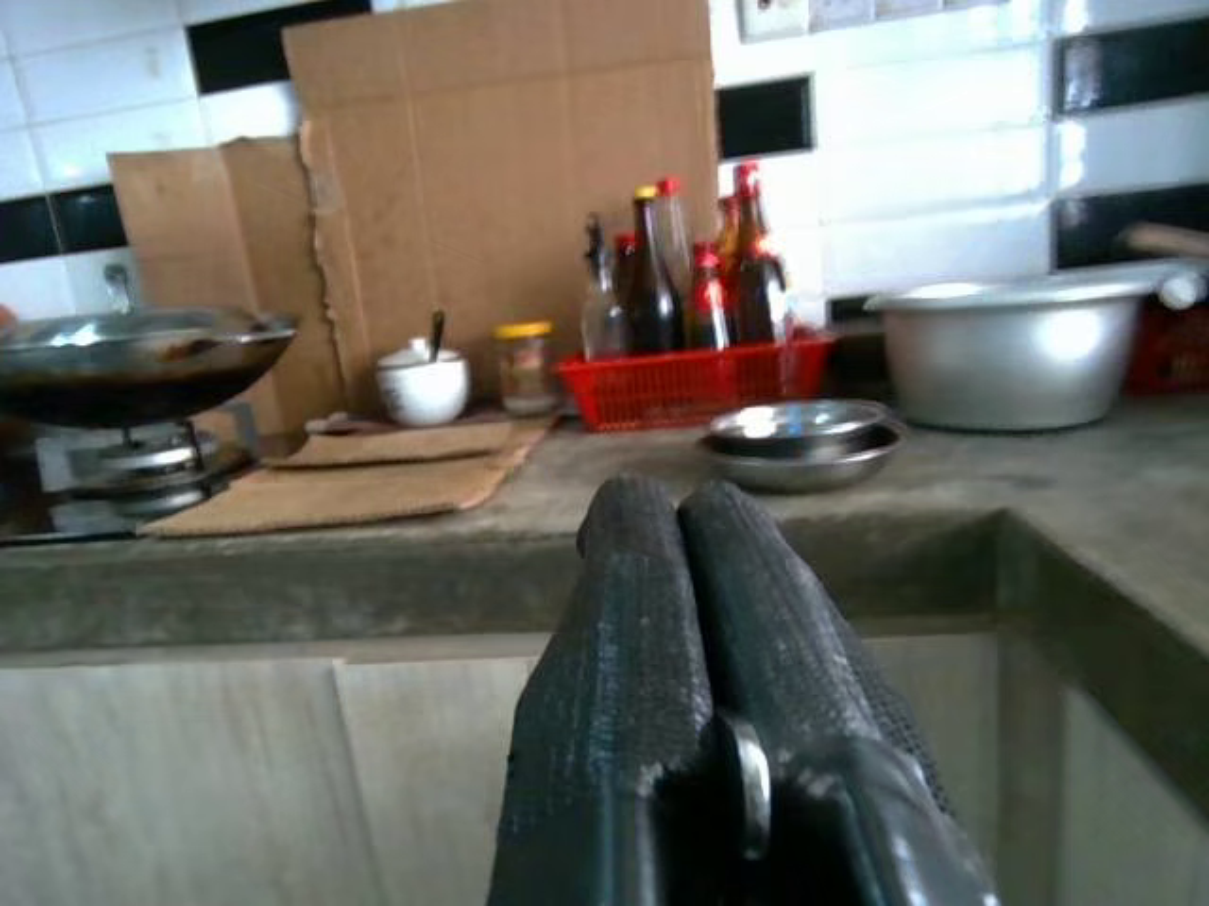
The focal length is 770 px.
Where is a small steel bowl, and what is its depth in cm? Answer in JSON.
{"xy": [783, 476], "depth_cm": 54.3}
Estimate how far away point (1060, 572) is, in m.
0.41
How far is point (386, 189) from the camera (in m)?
1.05
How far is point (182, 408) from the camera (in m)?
0.83
